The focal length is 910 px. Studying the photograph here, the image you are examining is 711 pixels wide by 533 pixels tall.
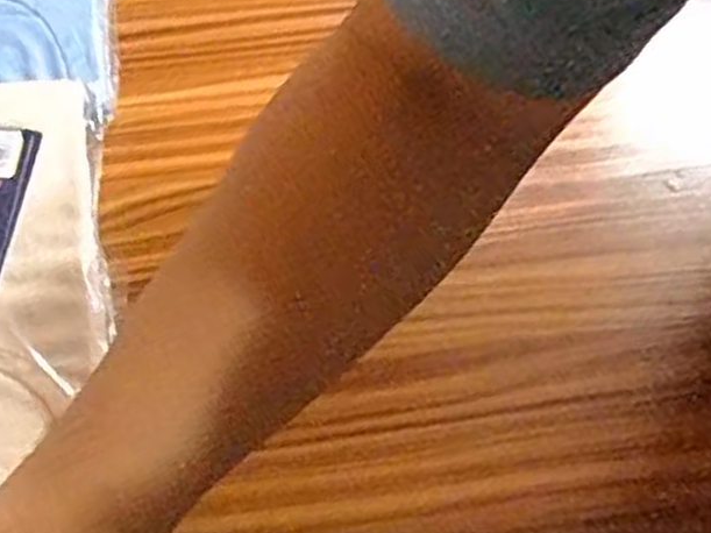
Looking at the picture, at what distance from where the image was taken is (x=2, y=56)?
517 millimetres

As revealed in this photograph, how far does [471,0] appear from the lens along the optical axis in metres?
0.30

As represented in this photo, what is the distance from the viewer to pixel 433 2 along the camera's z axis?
0.30 metres

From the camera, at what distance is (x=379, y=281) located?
1.108 feet

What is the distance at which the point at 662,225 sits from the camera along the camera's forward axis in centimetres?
54.7

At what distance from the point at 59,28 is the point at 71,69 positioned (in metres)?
0.03

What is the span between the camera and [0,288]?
0.42m

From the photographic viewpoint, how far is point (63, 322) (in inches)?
16.68

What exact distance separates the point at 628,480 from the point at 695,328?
0.315 feet

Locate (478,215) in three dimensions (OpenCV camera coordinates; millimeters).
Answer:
(44, -19, 357)

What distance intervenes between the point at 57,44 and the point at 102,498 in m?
0.32

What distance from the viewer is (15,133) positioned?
1.567 ft

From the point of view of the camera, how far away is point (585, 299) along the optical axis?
51.4cm

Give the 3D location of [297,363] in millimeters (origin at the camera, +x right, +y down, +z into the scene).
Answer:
(-22, 35, 330)

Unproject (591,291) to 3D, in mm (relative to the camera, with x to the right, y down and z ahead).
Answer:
(121, 13, 518)

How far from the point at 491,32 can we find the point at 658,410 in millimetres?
252
